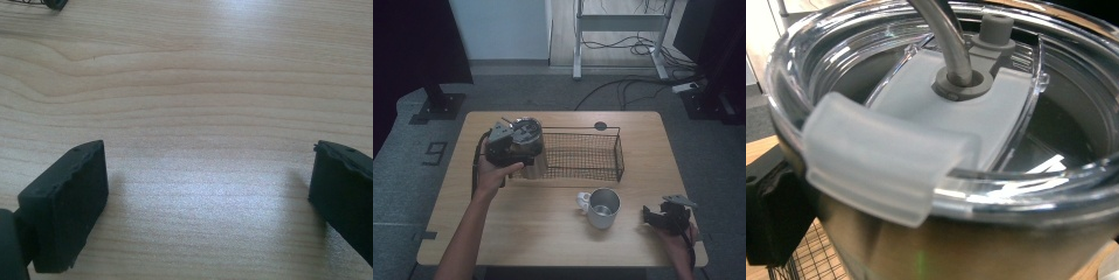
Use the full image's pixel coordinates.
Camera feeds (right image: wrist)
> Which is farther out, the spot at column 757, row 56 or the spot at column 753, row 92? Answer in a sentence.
Of the pair the spot at column 757, row 56 and the spot at column 753, row 92, the one farther out is the spot at column 757, row 56.
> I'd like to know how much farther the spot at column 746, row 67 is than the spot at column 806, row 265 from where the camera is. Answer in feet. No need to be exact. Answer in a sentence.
Behind the spot at column 806, row 265, at a greater camera distance, sits the spot at column 746, row 67, by 4 feet.
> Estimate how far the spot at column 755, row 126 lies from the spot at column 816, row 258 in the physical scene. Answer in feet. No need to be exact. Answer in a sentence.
The spot at column 816, row 258 and the spot at column 755, row 126 are 4 feet apart.
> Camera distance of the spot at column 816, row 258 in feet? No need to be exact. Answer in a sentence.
The photo places the spot at column 816, row 258 at a depth of 1 foot.
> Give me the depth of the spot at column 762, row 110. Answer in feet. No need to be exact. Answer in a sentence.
From where the picture was taken, the spot at column 762, row 110 is about 5 feet away.
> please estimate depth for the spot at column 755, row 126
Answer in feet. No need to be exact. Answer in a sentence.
The camera sees the spot at column 755, row 126 at a depth of 4 feet.
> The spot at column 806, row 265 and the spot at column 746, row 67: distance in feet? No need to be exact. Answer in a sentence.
Between the spot at column 806, row 265 and the spot at column 746, row 67, the distance is 5 feet.
